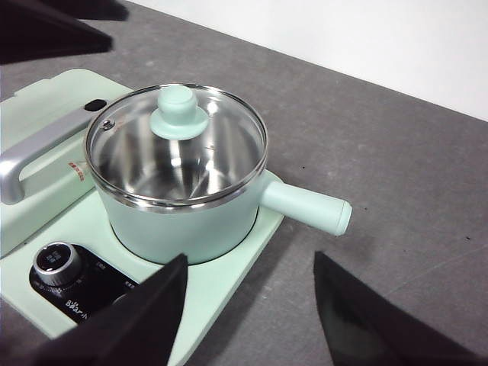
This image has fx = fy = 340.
[request] How much further along its pointing direction must the tool tip go to reach the level of the steamer located at (184, 214)? I need it in centimetres. No need to be exact.
[reply] Around 13 cm
[request] In this wrist-cam shot, is the steamer located at (184, 214) on the left or the right side of the fingers?
[reply] Left
